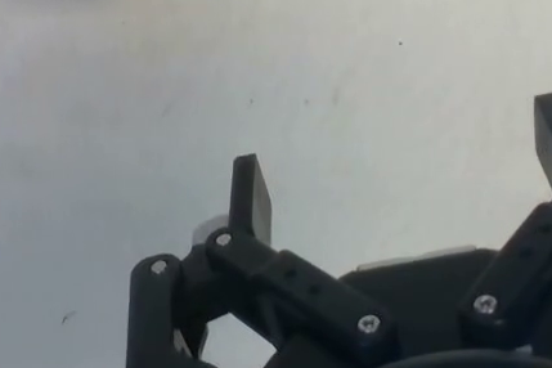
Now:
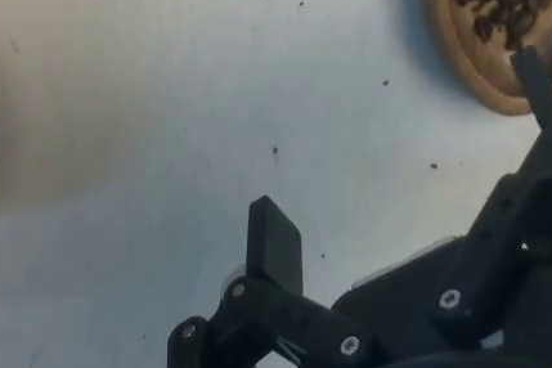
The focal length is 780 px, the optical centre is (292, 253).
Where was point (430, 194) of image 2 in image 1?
[494, 0]
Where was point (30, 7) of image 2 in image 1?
out of view
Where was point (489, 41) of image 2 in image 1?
out of view
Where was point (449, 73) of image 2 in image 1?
out of view
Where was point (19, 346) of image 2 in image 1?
[156, 103]
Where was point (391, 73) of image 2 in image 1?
out of view
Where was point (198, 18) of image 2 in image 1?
out of view
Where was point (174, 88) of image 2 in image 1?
out of view
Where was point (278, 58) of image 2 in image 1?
out of view
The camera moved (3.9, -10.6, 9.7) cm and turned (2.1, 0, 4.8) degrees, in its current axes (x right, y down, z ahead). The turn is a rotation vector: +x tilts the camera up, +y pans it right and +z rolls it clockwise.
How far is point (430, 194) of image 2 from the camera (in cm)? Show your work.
Match in image 1: (494, 0)
Lens distortion: small
Without the rotation = (494, 0) rotated by (-2.1, 0, -4.8) degrees = (471, 15)
Disparity in y = 15 − 194 = -179 px
Pixels from centre = 15 − 253 = -238 px
Depth = (focal length × move down − pixels from centre × move ahead) ÷ disparity = (780 × (-10.6) − (-238) × 9.7) ÷ (-179) = (-8268 − (-2308.6)) ÷ (-179) = -5959.4 ÷ (-179) = 33.3 cm
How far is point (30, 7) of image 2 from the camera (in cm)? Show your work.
Match in image 1: out of view, so can't triangulate
Depth ≈ 27.6 cm
